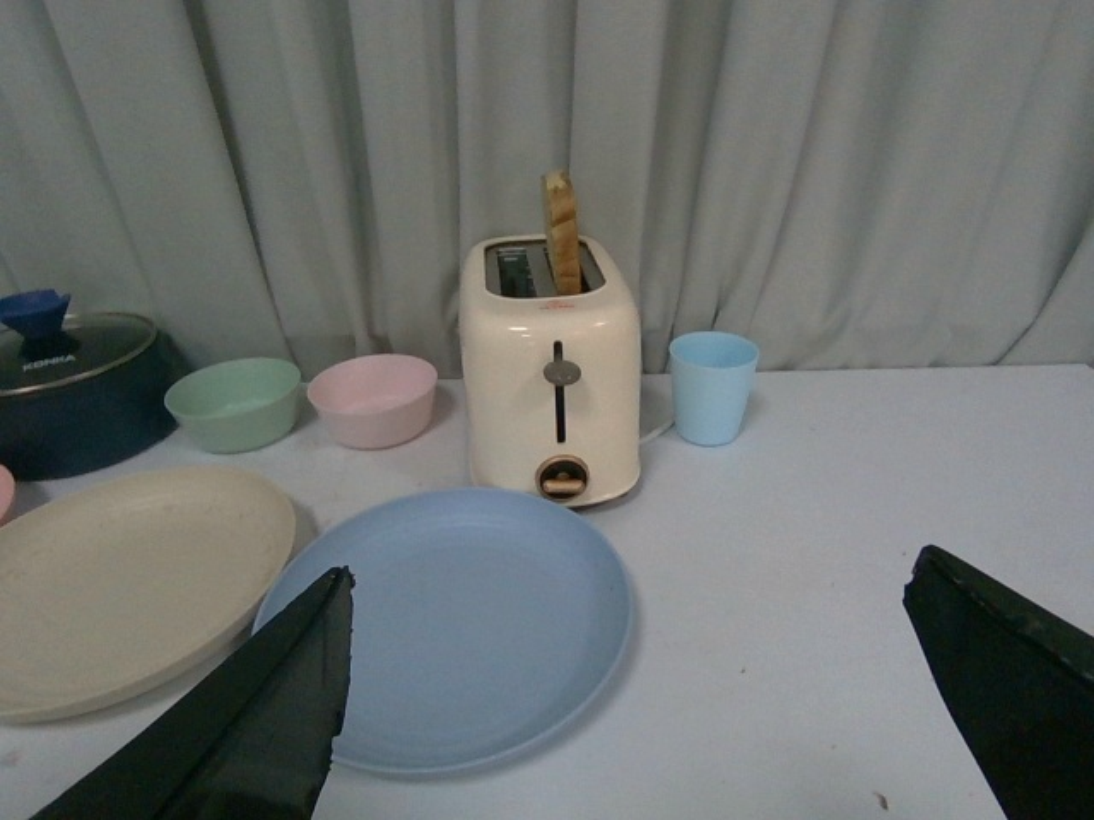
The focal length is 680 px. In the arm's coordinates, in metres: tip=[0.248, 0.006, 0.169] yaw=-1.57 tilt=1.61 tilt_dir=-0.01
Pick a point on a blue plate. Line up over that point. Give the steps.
Blue plate: at (491, 598)
Going straight down, the gripper lands: below the picture
Error right in the picture ≈ -0.053 m
Error up in the picture ≈ 0.268 m
Picture right, in the arm's axes = (cos(yaw), sin(yaw)) = (cos(-1.57), sin(-1.57)) = (0.001, -1.000)
Picture up, in the arm's axes = (-sin(yaw), cos(yaw)) = (1.000, 0.001)
Move = error right · picture right + error up · picture up = -0.053 · (0.001, -1.000) + 0.268 · (1.000, 0.001) = (0.268, 0.053) m
Goal = tip + move = (0.248, 0.006) + (0.268, 0.053) = (0.516, 0.059) m
Length of the move = √(0.268² + 0.053²) = 0.273 m
Lined up before moving (within 0.02 m)? 0.273 ≥ 0.02, so no
